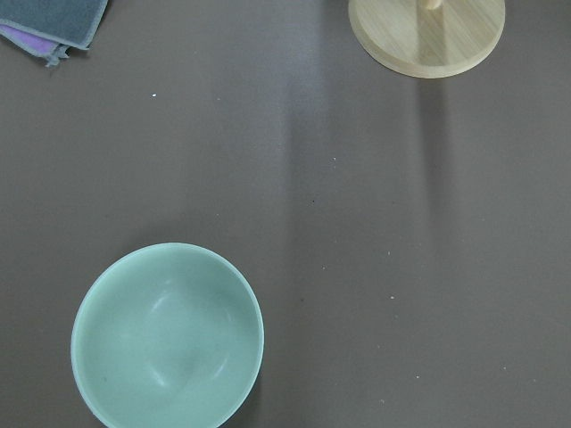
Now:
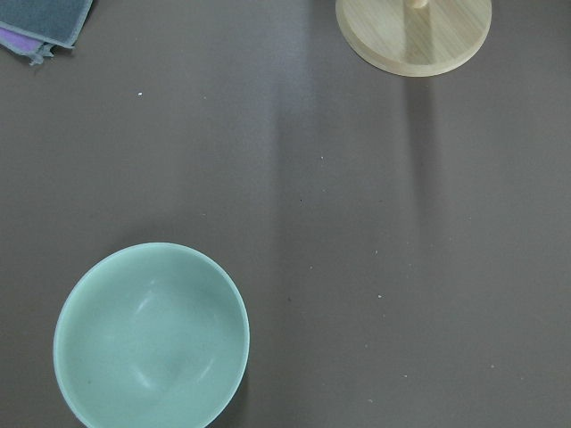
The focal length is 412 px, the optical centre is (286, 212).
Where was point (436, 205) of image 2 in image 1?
[449, 207]
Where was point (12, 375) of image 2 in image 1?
[29, 373]
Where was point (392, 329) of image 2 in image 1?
[404, 330]
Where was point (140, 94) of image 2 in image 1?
[154, 95]
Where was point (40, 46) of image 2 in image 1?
[56, 48]
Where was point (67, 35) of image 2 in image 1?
[82, 36]
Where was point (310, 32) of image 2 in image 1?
[323, 33]
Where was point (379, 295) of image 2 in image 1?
[391, 296]
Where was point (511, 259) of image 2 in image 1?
[524, 261]
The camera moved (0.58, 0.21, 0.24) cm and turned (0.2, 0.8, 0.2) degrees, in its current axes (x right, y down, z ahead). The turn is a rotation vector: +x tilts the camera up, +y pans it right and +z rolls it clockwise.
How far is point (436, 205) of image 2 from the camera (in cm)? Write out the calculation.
Same point in image 1: (449, 207)
Lens distortion: small
With the camera's turn undone = (449, 207) rotated by (-0.2, -0.8, -0.2) degrees = (442, 208)
Parallax in x = 442 - 436 = 6 px, too small to triangulate
Depth ≈ 36.1 cm
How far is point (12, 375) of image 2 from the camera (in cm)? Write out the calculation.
Same point in image 1: (29, 373)
Lens distortion: small
With the camera's turn undone = (29, 373) rotated by (-0.2, -0.8, -0.2) degrees = (21, 377)
Parallax in x = 21 - 12 = 9 px, too small to triangulate
Depth ≈ 33.1 cm
